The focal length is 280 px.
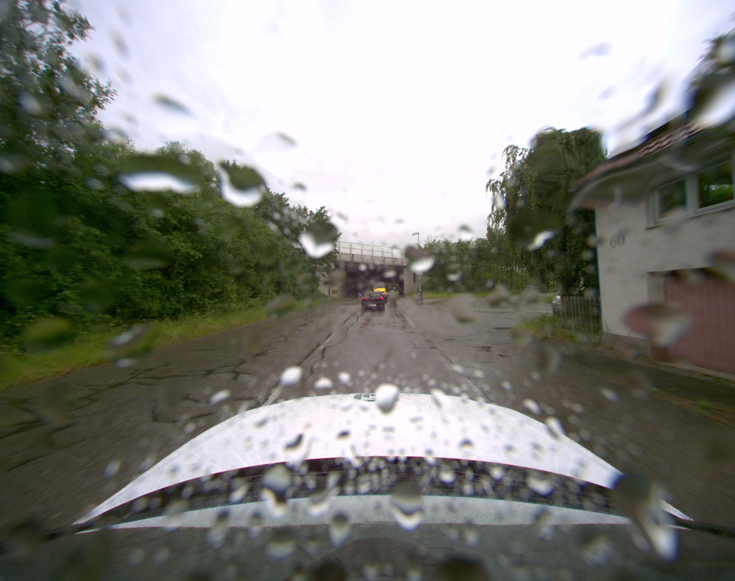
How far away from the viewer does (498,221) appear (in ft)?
34.5

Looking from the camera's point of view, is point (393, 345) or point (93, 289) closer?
point (393, 345)

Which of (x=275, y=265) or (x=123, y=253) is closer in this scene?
(x=123, y=253)

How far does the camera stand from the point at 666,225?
5.58 metres

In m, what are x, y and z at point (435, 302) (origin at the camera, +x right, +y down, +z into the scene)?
(6.23, 1.36, 27.48)

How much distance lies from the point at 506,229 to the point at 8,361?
12.8 metres

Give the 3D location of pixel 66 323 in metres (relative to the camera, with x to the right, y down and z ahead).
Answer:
(-9.44, 1.04, 8.47)

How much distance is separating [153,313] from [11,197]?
5062 mm

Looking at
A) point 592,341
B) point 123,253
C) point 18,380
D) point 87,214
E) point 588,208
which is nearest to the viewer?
point 18,380

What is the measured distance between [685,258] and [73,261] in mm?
15456

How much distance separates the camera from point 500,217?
10.1 m

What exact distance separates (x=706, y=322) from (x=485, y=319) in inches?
316

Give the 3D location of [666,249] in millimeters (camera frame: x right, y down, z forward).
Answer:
(5995, -790, 5606)

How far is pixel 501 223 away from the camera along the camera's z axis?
984 centimetres

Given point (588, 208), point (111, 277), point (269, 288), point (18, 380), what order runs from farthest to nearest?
point (269, 288) → point (111, 277) → point (588, 208) → point (18, 380)

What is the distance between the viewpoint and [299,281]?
30072 millimetres

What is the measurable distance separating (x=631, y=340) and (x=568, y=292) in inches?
120

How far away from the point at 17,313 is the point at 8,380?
13.6 ft

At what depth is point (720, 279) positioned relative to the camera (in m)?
5.01

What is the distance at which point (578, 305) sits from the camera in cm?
823

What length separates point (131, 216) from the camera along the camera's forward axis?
10.3 m

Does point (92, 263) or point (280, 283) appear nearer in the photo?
point (92, 263)

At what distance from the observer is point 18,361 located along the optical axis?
17.2ft
